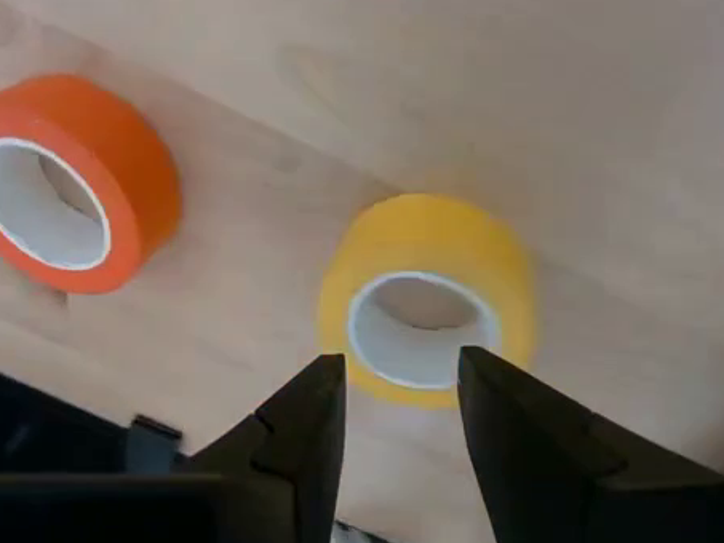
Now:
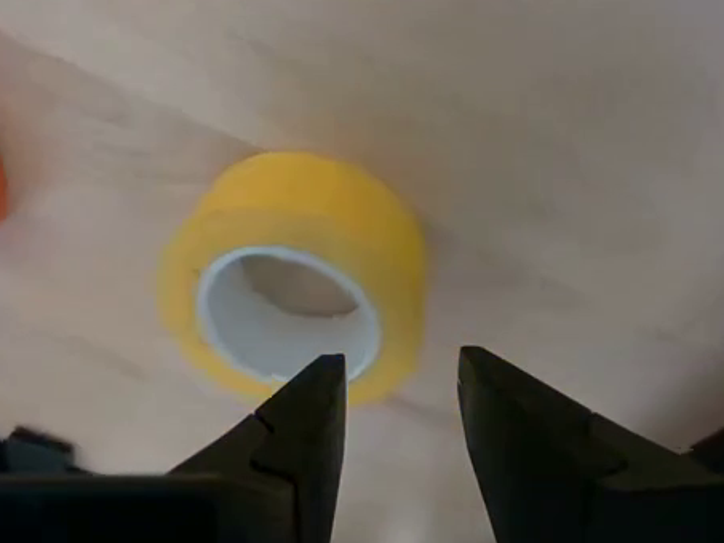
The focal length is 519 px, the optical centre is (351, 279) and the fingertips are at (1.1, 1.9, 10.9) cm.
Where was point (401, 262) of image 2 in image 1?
[516, 284]
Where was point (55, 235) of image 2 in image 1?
[221, 258]
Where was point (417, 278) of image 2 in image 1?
[529, 298]
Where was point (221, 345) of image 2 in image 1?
[362, 356]
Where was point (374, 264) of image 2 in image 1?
[495, 286]
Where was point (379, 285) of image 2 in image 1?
[500, 303]
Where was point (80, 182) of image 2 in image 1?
[248, 215]
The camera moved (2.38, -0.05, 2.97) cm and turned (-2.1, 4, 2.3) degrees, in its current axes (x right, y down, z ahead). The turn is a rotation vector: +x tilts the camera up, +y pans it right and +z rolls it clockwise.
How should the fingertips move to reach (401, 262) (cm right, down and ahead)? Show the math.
In image 1: (516, 284)
Lens distortion: small
Corrected for the turn = (516, 284) rotated by (2.1, -4, -2.3) degrees = (477, 259)
Shift in x = 477 - 401 = 76 px
Pixels from centre = 477 - 351 = 126 px
Depth = (focal length * move right - pixels from centre * move ahead) / shift = (519 * 2.38 - 126 * 2.97) / 76 = (1235.22 - 374.22) / 76 = 861 / 76 = 11.3 cm
Right of the camera = (x - centre x) * depth / focal length = (401 - 351) * 11.3 / 519 = 1.1 cm
Down from the camera = (y - centre y) * depth / focal length = (262 - 279) * 11.3 / 519 = -0.4 cm
From the fingertips = (right, down, depth) - fingertips = (1.1, -0.4, 11.3) - (1.1, 1.9, 10.9) = (0.0, -2.3, 0.4) cm
Between the fingers? no
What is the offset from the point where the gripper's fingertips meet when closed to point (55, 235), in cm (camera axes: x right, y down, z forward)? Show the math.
In image 1: (221, 258)
Lens distortion: small
Corrected for the turn = (221, 258) rotated by (2.1, -4, -2.3) degrees = (180, 244)
Shift in x = 180 - 55 = 125 px
Pixels from centre = 180 - 351 = -171 px
Depth = (focal length * move right - pixels from centre * move ahead) / shift = (519 * 2.38 - (-171) * 2.97) / 125 = (1235.22 - (-507.87)) / 125 = 1743.09 / 125 = 13.9 cm
Right of the camera = (x - centre x) * depth / focal length = (55 - 351) * 13.9 / 519 = -7.9 cm
Down from the camera = (y - centre y) * depth / focal length = (235 - 279) * 13.9 / 519 = -1.2 cm
From the fingertips = (right, down, depth) - fingertips = (-7.9, -1.2, 13.9) - (1.1, 1.9, 10.9) = (-9.0, -3.1, 3.0) cm
Between the fingers? no
